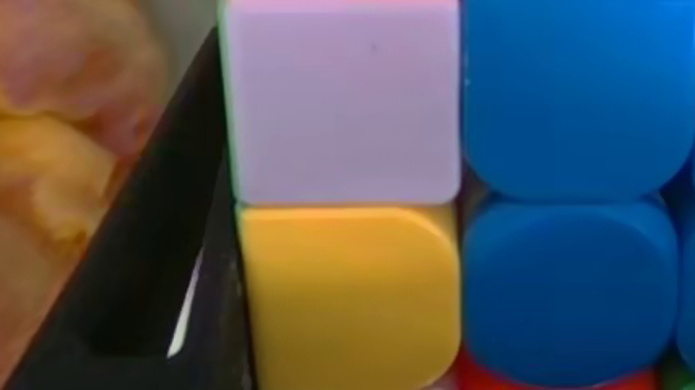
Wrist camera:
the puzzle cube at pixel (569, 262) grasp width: 0.8 inches
